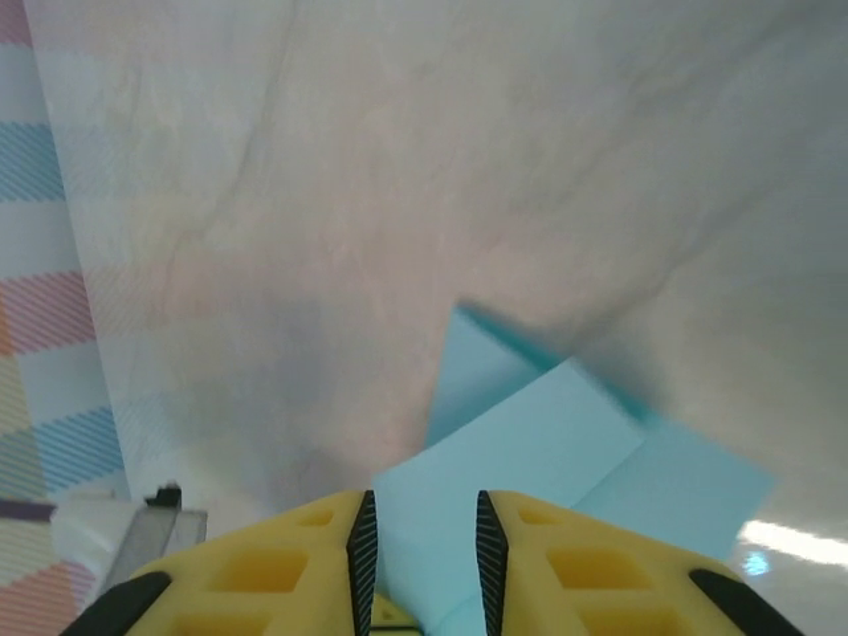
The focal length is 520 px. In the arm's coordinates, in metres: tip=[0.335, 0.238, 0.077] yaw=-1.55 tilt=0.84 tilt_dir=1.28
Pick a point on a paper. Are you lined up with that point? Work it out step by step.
Paper: at (561, 429)
Going straight down, the gripper lands at: (605, 413)
Gap right in the picture ≈ -0.012 m
Gap up in the picture ≈ -0.009 m
Picture right, in the arm's axes = (cos(yaw), sin(yaw)) = (cos(-1.55), sin(-1.55)) = (0.021, -1.000)
Picture up, in the arm's axes = (-sin(yaw), cos(yaw)) = (1.000, 0.021)
Move = gap right · picture right + gap up · picture up = -0.012 · (0.021, -1.000) + (-0.009) · (1.000, 0.021) = (-0.009, 0.012) m
New position = tip + move = (0.335, 0.238) + (-0.009, 0.012) = (0.326, 0.250) m
Length of the move = √((-0.009)² + 0.012²) = 0.015 m
Lined up (within 0.02 m)? 0.015 < 0.02, so yes
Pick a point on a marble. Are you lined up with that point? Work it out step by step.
Marble: at (298, 175)
Going straight down, the gripper lands at: (605, 413)
Gap right in the picture ≈ -0.143 m
Gap up in the picture ≈ 0.066 m
Picture right, in the arm's axes = (cos(yaw), sin(yaw)) = (cos(-1.55), sin(-1.55)) = (0.021, -1.000)
Picture up, in the arm's axes = (-sin(yaw), cos(yaw)) = (1.000, 0.021)
Move = gap right · picture right + gap up · picture up = -0.143 · (0.021, -1.000) + 0.066 · (1.000, 0.021) = (0.063, 0.144) m
New position = tip + move = (0.335, 0.238) + (0.063, 0.144) = (0.398, 0.382) m
Length of the move = √(0.063² + 0.144²) = 0.157 m
Lined up (within 0.02 m)? 0.157 ≥ 0.02, so no
